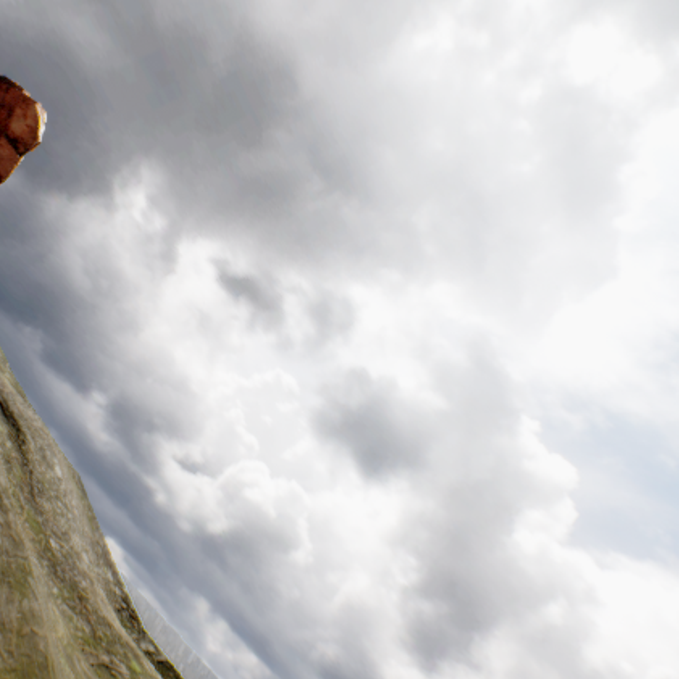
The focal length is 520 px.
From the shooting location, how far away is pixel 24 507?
35077 mm

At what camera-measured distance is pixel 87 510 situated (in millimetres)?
59858

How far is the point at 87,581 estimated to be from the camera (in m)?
38.0

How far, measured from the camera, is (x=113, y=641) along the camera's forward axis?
34563 millimetres

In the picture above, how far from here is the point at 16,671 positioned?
16172 mm

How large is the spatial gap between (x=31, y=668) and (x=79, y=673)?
12.6 metres

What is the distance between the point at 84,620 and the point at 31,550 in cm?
570

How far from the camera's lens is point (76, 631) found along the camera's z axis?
3188cm

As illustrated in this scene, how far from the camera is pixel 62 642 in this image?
1076 inches

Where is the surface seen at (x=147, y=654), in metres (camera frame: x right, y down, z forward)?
(-20.12, 31.18, 55.19)

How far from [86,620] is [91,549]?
2105 cm

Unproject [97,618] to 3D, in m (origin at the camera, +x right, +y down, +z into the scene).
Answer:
(-16.19, 17.83, 34.84)

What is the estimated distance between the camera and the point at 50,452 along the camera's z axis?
4534 cm

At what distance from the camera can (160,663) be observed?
55.6m

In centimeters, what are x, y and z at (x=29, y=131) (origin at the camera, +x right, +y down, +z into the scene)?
(-1487, -1001, 2182)

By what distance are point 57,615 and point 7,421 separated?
18.1 metres
